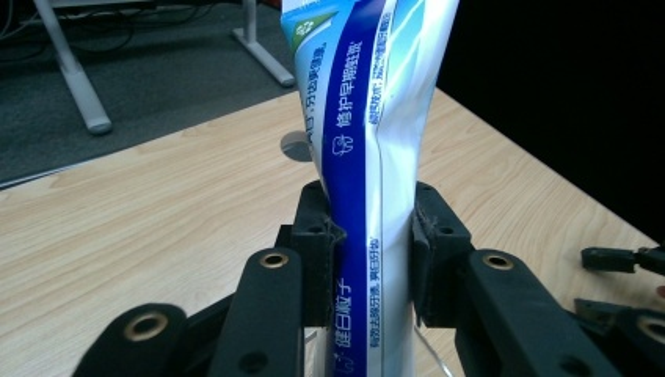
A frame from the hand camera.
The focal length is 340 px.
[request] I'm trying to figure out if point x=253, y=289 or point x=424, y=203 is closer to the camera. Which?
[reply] Looks like point x=253, y=289.
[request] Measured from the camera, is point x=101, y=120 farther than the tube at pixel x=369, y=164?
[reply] yes
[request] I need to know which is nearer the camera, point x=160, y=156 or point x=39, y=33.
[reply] The closer one is point x=160, y=156.
